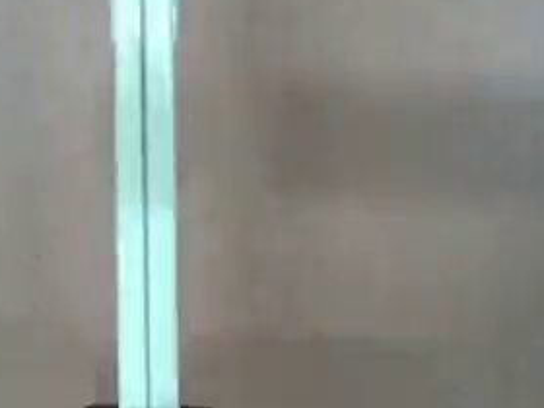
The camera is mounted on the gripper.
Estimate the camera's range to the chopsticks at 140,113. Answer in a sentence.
Looking through the camera, the chopsticks at 140,113 is about 0.140 m away.
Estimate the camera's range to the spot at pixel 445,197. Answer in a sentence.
Looking through the camera, the spot at pixel 445,197 is about 0.222 m away.
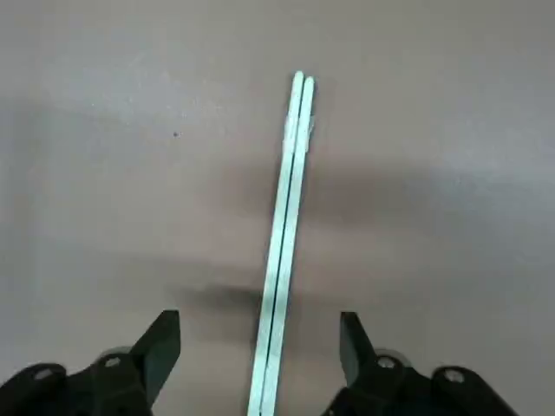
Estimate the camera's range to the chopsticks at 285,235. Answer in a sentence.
Looking through the camera, the chopsticks at 285,235 is about 0.187 m away.
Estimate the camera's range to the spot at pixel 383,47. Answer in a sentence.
Looking through the camera, the spot at pixel 383,47 is about 0.171 m away.
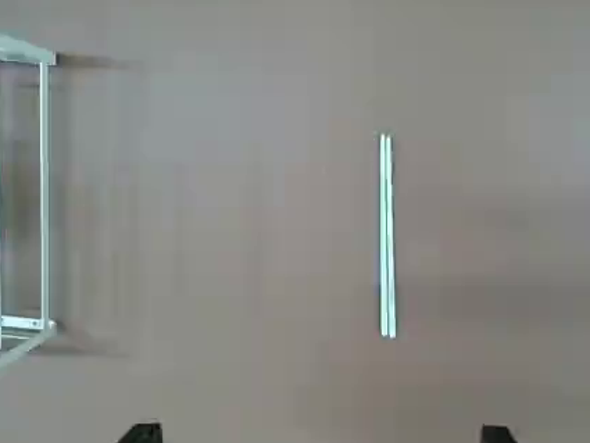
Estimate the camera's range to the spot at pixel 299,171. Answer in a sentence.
Looking through the camera, the spot at pixel 299,171 is about 0.604 m away.
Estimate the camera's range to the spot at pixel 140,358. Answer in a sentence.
Looking through the camera, the spot at pixel 140,358 is about 0.646 m away.
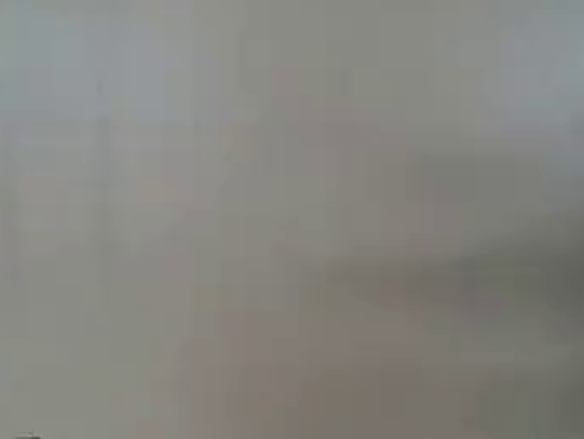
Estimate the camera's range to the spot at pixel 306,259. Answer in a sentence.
Looking through the camera, the spot at pixel 306,259 is about 0.584 m away.
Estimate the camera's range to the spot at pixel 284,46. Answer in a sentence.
Looking through the camera, the spot at pixel 284,46 is about 0.556 m away.
